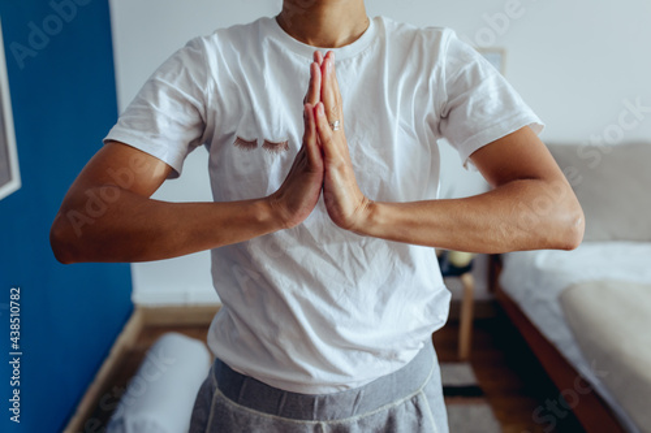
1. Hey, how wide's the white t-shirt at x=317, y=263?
Around 55.0 cm
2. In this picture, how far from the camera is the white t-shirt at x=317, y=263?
Around 131.0 cm
